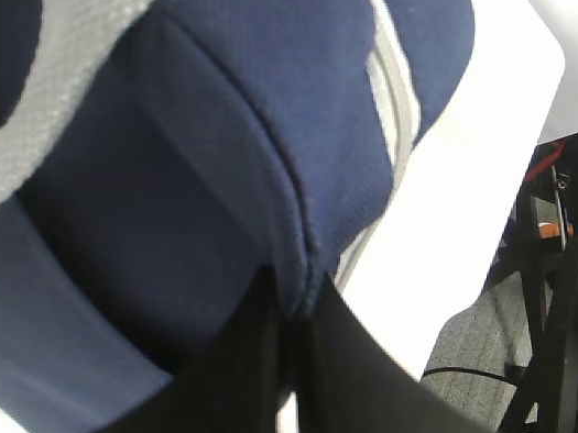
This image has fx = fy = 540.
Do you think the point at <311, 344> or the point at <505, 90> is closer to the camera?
point at <311, 344>
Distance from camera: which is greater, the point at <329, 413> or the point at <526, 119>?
point at <526, 119>
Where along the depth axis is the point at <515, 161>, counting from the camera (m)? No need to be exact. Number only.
0.54
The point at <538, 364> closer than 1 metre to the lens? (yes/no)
Yes.
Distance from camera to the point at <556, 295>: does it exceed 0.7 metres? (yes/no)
No.
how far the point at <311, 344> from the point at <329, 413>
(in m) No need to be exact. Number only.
0.02
